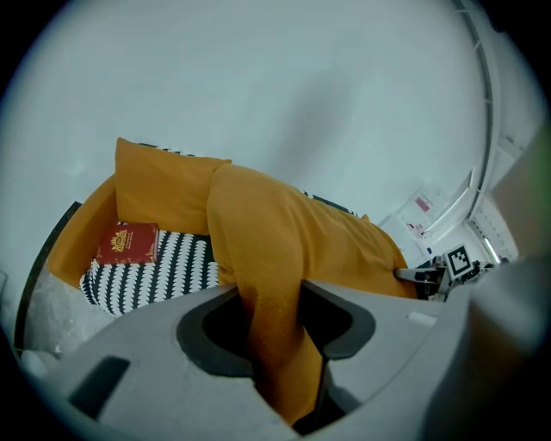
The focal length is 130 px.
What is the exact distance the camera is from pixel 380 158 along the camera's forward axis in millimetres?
653

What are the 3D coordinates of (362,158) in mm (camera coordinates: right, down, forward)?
(511, -353, 653)

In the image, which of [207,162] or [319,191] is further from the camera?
[319,191]

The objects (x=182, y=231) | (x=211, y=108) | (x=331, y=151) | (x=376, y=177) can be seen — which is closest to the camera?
(x=211, y=108)

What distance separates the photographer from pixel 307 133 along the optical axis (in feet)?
1.792

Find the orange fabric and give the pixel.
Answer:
(257, 232)

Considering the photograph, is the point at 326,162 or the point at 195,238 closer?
the point at 195,238

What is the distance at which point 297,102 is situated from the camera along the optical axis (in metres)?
0.443

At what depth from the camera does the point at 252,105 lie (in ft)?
1.425

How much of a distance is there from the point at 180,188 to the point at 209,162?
16.0 centimetres

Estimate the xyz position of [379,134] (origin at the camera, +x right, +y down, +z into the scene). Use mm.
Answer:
(584, -474, 546)

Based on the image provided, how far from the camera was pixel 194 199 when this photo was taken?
0.495 metres

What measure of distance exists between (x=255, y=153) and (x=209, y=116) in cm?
26.8

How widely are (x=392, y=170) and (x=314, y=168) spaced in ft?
2.017

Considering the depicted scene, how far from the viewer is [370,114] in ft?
1.539

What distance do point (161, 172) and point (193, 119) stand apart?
0.877 feet

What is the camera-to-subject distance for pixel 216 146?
53.7 centimetres

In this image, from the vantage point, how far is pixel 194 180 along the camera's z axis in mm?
463
